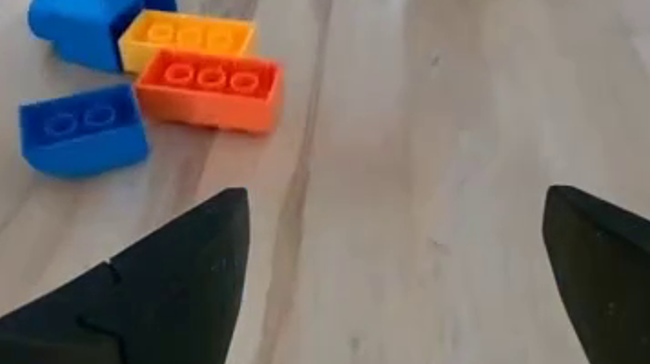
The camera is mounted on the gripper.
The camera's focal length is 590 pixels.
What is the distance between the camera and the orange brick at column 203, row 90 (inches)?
About 10.9 in

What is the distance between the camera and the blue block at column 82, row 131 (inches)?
About 10.0 in

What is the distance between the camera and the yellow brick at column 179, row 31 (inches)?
About 12.2 in

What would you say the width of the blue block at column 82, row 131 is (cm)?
About 4.7 cm

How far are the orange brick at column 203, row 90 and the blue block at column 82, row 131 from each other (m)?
About 0.056 m

